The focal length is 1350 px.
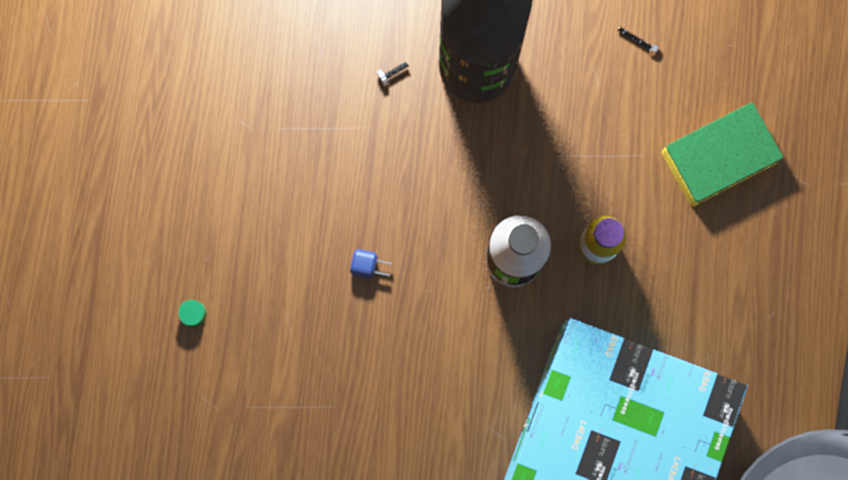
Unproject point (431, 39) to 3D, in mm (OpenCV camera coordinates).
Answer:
(9, -227, 1528)

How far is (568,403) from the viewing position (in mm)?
1370

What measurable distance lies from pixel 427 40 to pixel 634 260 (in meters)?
0.340

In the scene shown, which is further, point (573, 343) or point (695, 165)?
point (695, 165)

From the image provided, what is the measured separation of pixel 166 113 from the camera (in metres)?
1.515

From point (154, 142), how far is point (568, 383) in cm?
53.5

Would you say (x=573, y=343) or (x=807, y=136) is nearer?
(x=573, y=343)

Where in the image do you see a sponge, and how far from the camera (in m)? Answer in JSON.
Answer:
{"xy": [722, 154], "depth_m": 1.475}

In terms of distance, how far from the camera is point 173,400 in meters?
1.468

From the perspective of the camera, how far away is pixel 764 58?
152.5cm

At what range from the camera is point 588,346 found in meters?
1.378

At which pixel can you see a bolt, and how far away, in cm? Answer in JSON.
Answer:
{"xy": [391, 73], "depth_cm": 150.9}

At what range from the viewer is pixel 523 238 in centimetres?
134.0

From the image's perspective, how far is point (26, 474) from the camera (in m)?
1.457

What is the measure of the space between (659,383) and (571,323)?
108 mm

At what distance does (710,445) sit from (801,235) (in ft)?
0.925

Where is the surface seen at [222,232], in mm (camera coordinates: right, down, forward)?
(-224, -8, 1496)

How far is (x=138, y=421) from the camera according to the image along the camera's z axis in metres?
1.465
